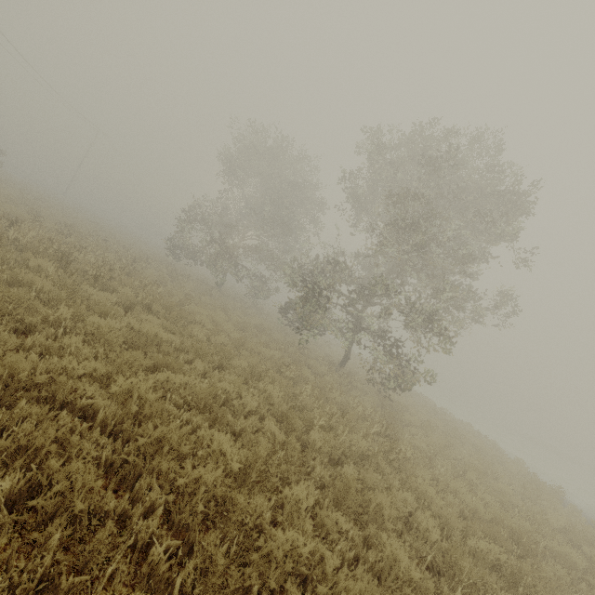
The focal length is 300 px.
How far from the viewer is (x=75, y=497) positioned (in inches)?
102

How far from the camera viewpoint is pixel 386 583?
3.80m

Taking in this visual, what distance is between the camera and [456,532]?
5.38 metres

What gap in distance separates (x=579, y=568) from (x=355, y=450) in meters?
5.58

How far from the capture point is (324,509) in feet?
13.8

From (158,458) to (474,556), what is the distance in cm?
587

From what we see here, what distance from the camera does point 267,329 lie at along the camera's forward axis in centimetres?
1706

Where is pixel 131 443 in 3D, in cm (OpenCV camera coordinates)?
(-206, 182, 370)

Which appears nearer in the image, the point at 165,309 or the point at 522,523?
the point at 522,523

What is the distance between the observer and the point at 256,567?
9.86 ft

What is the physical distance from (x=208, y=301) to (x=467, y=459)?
13972 millimetres

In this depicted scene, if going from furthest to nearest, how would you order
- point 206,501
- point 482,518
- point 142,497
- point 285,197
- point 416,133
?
point 285,197 → point 416,133 → point 482,518 → point 206,501 → point 142,497

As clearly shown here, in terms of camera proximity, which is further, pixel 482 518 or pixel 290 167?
pixel 290 167

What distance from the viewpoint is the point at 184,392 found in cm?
566

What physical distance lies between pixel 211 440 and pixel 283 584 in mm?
2124

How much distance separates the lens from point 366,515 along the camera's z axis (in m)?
4.65

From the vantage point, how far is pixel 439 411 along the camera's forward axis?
2052 centimetres

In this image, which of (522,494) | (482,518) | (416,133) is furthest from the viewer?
(416,133)

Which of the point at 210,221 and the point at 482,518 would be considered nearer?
the point at 482,518

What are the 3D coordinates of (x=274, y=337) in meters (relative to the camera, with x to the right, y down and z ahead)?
(-1.30, 2.26, 17.02)

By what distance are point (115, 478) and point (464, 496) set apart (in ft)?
26.4
